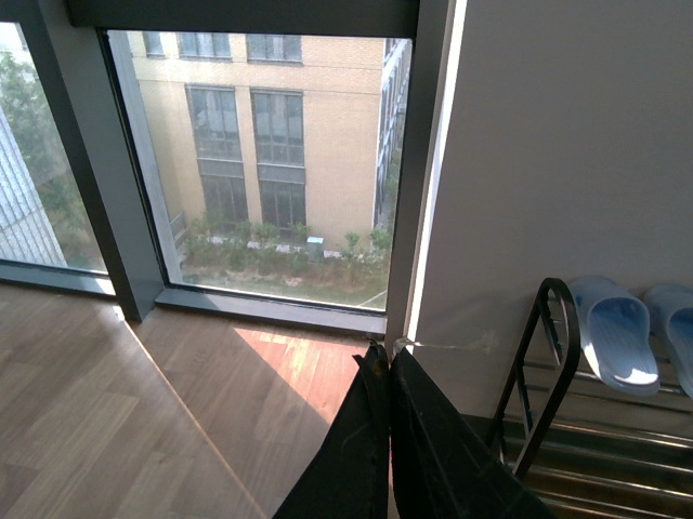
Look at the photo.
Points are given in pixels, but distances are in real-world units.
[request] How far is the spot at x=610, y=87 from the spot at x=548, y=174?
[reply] 124 millimeters
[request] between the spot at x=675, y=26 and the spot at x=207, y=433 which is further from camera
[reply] The spot at x=207, y=433
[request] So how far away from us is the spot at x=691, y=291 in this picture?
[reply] 606 millimeters
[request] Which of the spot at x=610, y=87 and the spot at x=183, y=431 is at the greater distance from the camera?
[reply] The spot at x=183, y=431
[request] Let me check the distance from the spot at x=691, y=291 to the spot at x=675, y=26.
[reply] 351 millimeters
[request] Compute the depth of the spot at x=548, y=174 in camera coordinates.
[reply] 593 millimeters
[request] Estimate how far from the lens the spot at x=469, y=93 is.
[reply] 557 millimeters
